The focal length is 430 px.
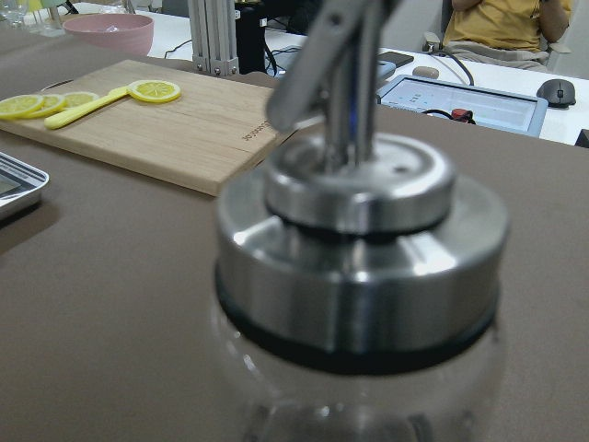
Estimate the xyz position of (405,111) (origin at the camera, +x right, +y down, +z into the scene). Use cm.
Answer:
(14.5, -14.2, 56.3)

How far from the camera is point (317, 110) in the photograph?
210mm

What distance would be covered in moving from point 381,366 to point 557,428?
0.099 meters

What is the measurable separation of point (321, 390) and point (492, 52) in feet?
6.017

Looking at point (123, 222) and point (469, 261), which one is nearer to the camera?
point (469, 261)

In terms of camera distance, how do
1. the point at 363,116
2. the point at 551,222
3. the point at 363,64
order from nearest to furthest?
the point at 363,64 → the point at 363,116 → the point at 551,222

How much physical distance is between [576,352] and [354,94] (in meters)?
0.213

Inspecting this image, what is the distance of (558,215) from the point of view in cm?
38.0

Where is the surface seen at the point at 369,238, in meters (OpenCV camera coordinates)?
(0.039, 0.010, 0.225)

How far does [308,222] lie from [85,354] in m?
0.155

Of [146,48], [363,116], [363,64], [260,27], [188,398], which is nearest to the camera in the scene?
[363,64]

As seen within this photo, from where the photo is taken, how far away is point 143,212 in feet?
1.206

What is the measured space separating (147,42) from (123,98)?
1.763 ft

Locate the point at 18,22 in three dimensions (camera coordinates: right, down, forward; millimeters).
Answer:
(-663, -472, 1012)

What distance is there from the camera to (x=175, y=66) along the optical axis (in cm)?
66.9

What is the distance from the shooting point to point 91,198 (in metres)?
0.384

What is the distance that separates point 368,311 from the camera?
0.210 meters

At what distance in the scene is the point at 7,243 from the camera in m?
0.330

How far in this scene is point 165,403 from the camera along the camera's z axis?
22.8 centimetres

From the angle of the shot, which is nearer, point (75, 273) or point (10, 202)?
point (75, 273)

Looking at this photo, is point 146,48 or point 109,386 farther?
point 146,48

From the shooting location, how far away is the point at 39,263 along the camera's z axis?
0.313 m

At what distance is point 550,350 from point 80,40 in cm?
89.4
